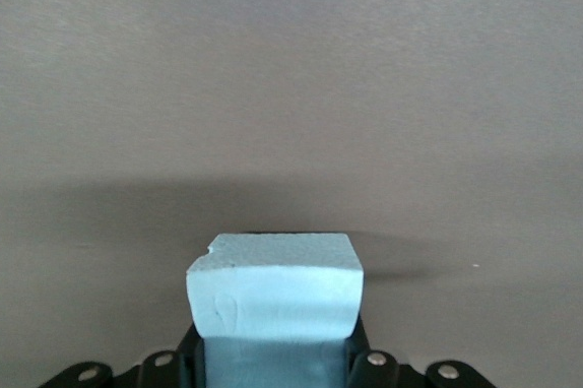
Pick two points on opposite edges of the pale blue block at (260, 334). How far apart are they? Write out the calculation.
Actual span ~ 5.1 cm
Edge pixels: (200, 334), (349, 334)
Span in the image = 349 - 200 = 149 px
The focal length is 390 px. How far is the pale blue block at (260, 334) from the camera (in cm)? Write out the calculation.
Distance = focal length * actual span / span in the image = 390 * 5.1 / 149 = 13.3 cm
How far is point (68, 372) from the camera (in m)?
0.11
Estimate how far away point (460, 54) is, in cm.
16.8
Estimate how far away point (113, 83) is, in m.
0.18
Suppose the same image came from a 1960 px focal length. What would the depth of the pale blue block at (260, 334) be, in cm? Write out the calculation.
Distance = focal length * actual span / span in the image = 1960 * 5.1 / 149 = 67.1 cm
